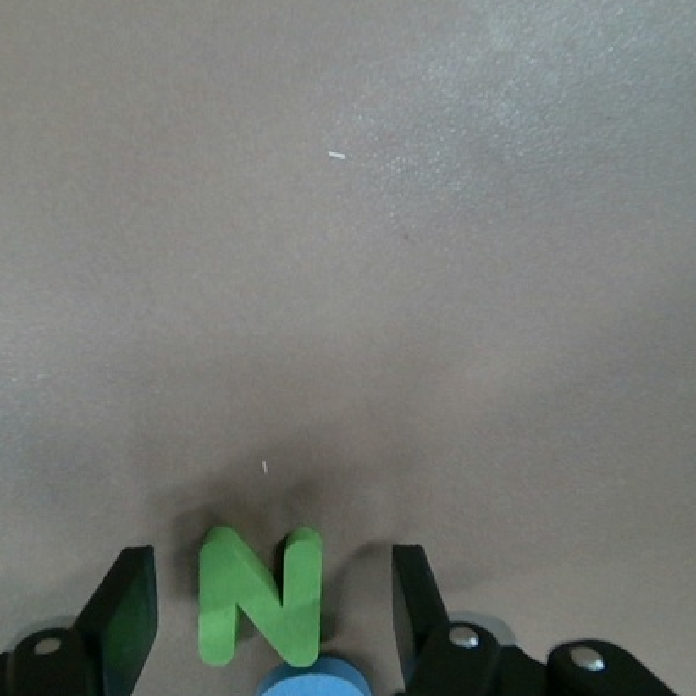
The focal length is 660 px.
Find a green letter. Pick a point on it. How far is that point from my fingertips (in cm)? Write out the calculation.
Where the fingertips would meet: at (272, 574), depth ≈ 16.4 cm
Green letter: at (234, 580), depth ≈ 15.4 cm
Forward = object depth − fingertip depth = 15.4 − 16.4 = -1.0 cm
Right of the fingertips ≈ -0.8 cm
Down from the fingertips ≈ -0.2 cm
Straight-line distance = √(forward² + right² + down²) = √((-1.0)² + (-0.8)² + (-0.2)²) = 1.3 cm
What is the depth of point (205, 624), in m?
0.155
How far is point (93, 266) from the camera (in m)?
0.157
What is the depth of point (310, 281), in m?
0.158
